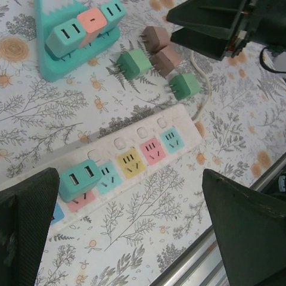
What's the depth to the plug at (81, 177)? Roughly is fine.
roughly 24 cm
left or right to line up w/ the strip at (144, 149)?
right
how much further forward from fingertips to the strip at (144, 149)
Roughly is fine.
roughly 13 cm
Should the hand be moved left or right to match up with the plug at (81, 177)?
left
